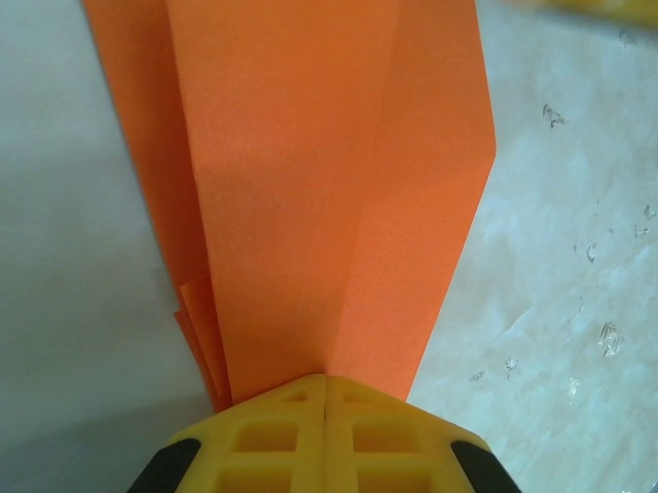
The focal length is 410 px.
Query: Guess how far the surface at (351,425) is from the lens. Measure in millimetres. Roughly is fine. Number only.
Result: 69
Query: Find the distance between the surface at (492,120) and the surface at (47,361). Measure in millimetres. Roughly is fine. Number only.
Result: 118
Query: Which is nearer in depth, the surface at (449,165) or the surface at (345,164)?
Result: surface at (345,164)
Query: Check whether the distance from the camera to the surface at (457,217) is below 47 millimeters. Answer yes or no.
Result: no
Query: Is distance camera to the surface at (47,361) smaller than 50 millimeters? Answer yes or no.
Result: no
Query: If I drew a straight line from the surface at (457,217) to the surface at (449,165), how long would it be? Measure in millimetres. Roughly is fine. Number only.
Result: 14
Query: Judge whether the surface at (492,120) lies more than 200 millimeters away from the camera. Answer yes or no.
Result: no
